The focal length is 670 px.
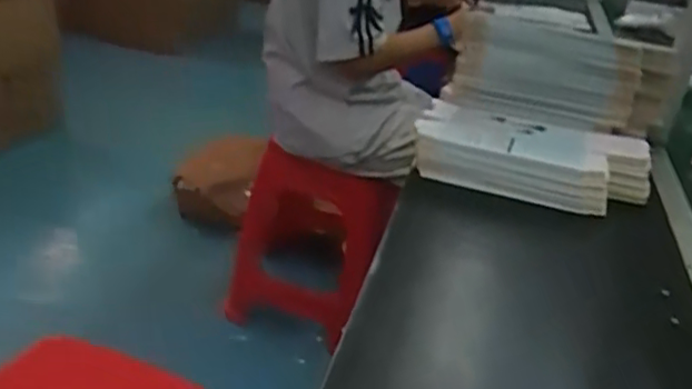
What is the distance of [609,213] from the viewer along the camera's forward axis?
0.726 meters

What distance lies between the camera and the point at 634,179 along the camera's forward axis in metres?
0.730

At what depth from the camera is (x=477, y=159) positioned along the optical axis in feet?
2.404

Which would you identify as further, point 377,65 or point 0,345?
point 0,345

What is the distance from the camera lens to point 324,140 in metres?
1.342

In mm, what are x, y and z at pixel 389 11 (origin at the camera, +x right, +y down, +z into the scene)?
(82, -340, 1243)

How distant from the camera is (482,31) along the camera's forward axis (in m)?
0.815

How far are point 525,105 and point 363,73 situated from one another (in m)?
0.411

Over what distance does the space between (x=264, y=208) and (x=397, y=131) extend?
457 mm

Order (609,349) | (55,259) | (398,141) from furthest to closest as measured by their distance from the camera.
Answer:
(55,259) > (398,141) > (609,349)

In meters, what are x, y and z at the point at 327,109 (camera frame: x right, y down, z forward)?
(-0.033, -0.153, 1.203)

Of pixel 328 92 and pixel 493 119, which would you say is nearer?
pixel 493 119

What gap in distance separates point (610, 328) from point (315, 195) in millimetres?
810

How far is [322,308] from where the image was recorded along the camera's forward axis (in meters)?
1.414

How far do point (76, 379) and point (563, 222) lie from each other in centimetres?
57.8

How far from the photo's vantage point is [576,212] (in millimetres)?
725

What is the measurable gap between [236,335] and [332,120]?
565mm

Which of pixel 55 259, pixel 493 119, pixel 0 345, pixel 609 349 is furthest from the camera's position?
pixel 55 259

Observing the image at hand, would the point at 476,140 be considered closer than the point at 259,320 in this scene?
Yes

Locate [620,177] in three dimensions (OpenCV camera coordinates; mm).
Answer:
(298, -19, 726)

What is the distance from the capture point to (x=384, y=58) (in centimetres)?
110.7

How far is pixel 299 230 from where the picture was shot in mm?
1518

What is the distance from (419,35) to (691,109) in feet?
1.466
